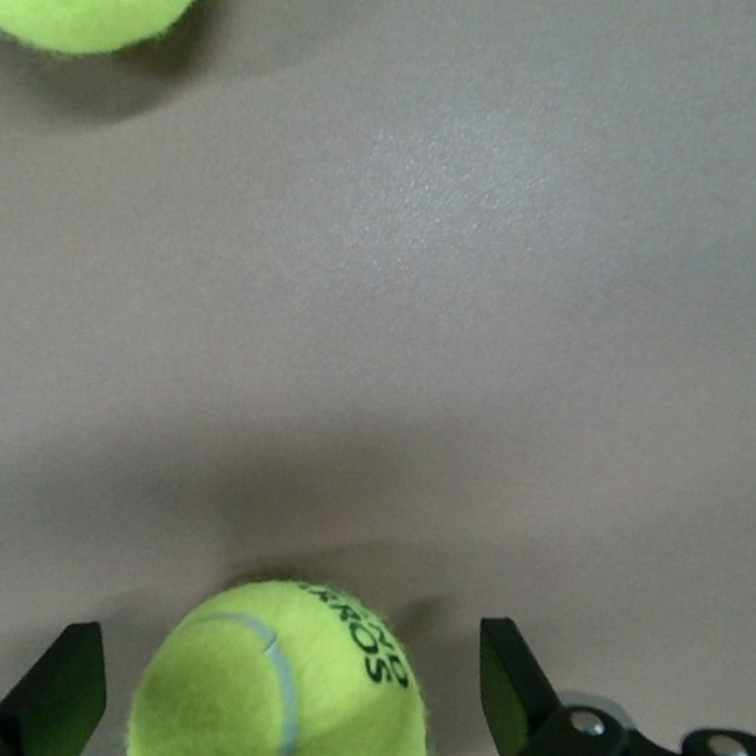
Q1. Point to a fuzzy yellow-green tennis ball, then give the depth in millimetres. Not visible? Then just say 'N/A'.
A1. <278, 692>, 132 millimeters

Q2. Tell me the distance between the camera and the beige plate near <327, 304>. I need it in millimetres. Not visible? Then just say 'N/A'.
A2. N/A

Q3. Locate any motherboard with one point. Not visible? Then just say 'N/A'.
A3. N/A

